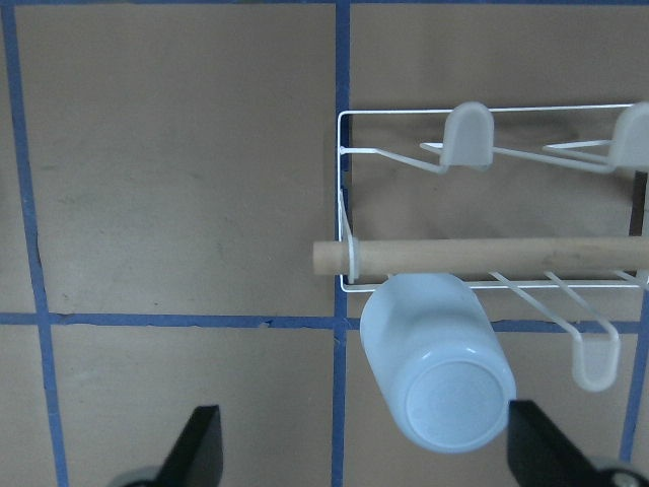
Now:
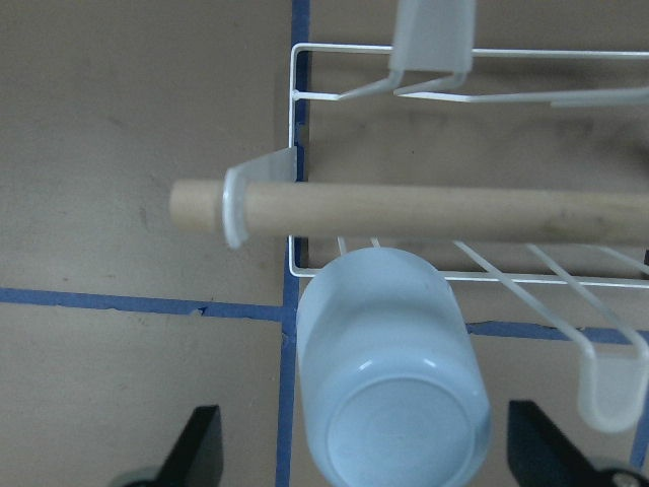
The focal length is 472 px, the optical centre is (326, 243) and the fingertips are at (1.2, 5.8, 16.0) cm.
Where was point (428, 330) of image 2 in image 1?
[468, 329]
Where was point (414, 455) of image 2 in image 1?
[464, 413]
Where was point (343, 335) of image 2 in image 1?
[409, 335]
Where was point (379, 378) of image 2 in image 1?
[438, 362]
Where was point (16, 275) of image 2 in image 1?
[115, 302]
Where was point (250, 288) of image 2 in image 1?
[307, 303]
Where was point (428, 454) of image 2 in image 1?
[474, 412]
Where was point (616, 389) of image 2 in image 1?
[597, 362]
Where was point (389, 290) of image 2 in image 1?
[437, 302]
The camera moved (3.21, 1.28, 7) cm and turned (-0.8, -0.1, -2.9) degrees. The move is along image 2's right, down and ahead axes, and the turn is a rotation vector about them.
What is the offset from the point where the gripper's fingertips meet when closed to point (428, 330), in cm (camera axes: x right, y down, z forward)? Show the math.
Match in image 1: (468, 329)
Lens distortion: small
With the camera's turn undone = (468, 329) rotated by (0.8, 0.1, 2.9) degrees = (464, 329)
Parallax in x = 464 − 428 = 36 px
Pixels from centre = 464 − 326 = 138 px
Depth = (focal length × move right − pixels from centre × move ahead) ÷ parallax = (472 × 3.21 − 138 × 7) ÷ 36 = (1515.12 − 966) ÷ 36 = 549.12 ÷ 36 = 15.3 cm
Right of the camera = (x − centre x) × depth ÷ focal length = (428 − 326) × 15.3 ÷ 472 = 3.3 cm
Down from the camera = (y − centre y) × depth ÷ focal length = (330 − 243) × 15.3 ÷ 472 = 2.8 cm
Offset = (right, down, depth) − fingertips = (3.3, 2.8, 15.3) − (1.2, 5.8, 16.0) = (2.1, -3.0, -0.7) cm
Between the fingers? no
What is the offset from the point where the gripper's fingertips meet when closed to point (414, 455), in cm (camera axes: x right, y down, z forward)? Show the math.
Match in image 1: (464, 413)
Lens distortion: small
With the camera's turn undone = (464, 413) rotated by (0.8, 0.1, 2.9) degrees = (456, 412)
Parallax in y = 412 − 455 = -43 px
Pixels from centre = 412 − 243 = 169 px
Depth = (focal length × move down − pixels from centre × move ahead) ÷ parallax = (472 × 1.28 − 169 × 7) ÷ (-43) = (604.16 − 1183) ÷ (-43) = -578.84 ÷ (-43) = 13.5 cm
Right of the camera = (x − centre x) × depth ÷ focal length = (414 − 326) × 13.5 ÷ 472 = 2.5 cm
Down from the camera = (y − centre y) × depth ÷ focal length = (455 − 243) × 13.5 ÷ 472 = 6.1 cm
Offset = (right, down, depth) − fingertips = (2.5, 6.1, 13.5) − (1.2, 5.8, 16.0) = (1.3, 0.3, -2.5) cm
Between the fingers? maybe
